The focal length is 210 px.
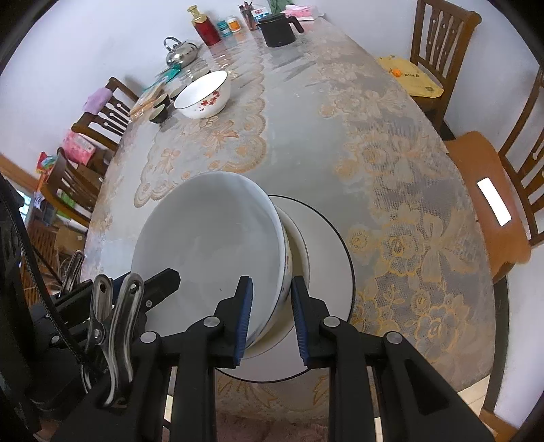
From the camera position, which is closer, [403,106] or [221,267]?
[221,267]

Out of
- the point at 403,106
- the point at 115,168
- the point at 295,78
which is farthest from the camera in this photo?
the point at 115,168

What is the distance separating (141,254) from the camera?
0.143 m

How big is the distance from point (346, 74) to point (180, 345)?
1.517ft

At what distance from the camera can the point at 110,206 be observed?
0.411 meters

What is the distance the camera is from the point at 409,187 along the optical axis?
0.208 m

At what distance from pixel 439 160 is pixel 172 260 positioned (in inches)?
13.08

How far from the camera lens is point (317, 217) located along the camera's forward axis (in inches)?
7.09

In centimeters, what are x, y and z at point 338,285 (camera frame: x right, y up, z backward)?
(5.3, -4.6, -15.8)

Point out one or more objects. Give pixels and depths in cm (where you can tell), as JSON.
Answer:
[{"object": "chair seat", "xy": [492, 201]}, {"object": "large white bowl", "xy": [211, 245], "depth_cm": 16.4}, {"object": "black-rimmed white plate", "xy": [326, 245], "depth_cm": 17.1}]

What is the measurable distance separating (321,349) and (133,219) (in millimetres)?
415

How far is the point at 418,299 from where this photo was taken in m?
0.166

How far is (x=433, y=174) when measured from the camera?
20.2 centimetres

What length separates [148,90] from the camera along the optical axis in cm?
57.9

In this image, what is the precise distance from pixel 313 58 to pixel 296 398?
0.621 m

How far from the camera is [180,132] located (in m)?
0.401

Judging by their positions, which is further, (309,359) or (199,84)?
(199,84)

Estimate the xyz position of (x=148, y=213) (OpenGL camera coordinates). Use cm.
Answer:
(-23.1, 2.7, -33.8)
